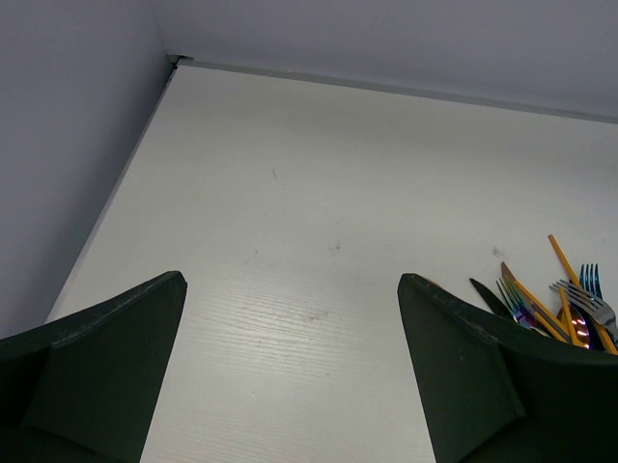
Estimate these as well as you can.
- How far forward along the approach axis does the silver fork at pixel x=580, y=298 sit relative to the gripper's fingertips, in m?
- 0.129 meters
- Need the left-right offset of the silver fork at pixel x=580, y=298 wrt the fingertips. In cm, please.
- Right by 30.9 centimeters
